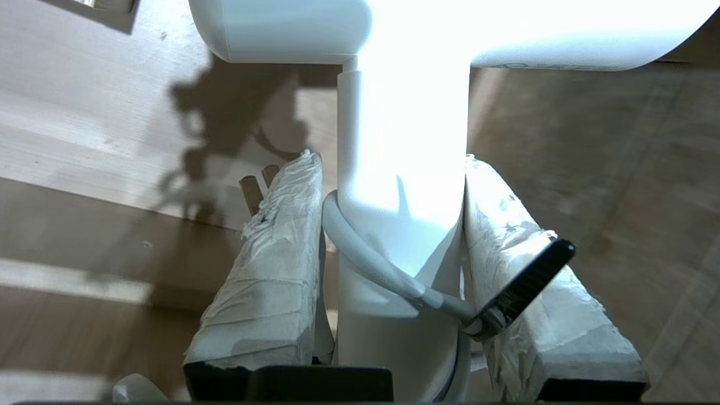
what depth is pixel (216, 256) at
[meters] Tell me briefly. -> In this image, the depth of pixel (216, 256) is roughly 0.369 meters.
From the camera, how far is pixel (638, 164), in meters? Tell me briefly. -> Relative to the camera, pixel (638, 164) sits at a depth of 0.309 meters.
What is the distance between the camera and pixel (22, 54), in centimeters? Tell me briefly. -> Seen from the camera, pixel (22, 54) lies at a depth of 31.3 centimeters.
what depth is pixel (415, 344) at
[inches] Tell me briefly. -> Pixel (415, 344) sits 4.2 inches from the camera.
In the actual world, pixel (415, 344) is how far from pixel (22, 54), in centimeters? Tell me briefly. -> The straight-line distance between pixel (415, 344) and pixel (22, 54) is 37.8 centimeters.
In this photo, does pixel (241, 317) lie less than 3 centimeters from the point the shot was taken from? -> No
